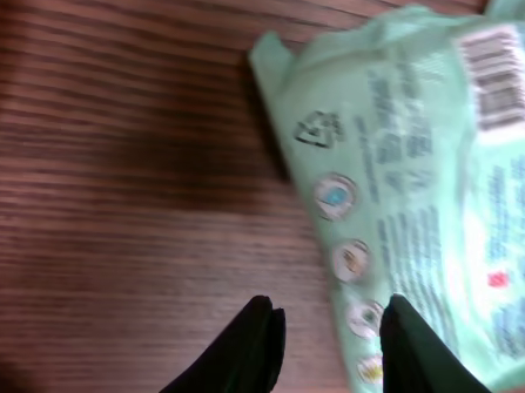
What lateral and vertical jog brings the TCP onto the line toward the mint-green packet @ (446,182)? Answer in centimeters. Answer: right 3.5 cm, up 2.8 cm
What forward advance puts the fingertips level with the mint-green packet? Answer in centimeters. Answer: roughly 2.0 cm
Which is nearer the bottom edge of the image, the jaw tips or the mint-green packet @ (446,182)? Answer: the jaw tips
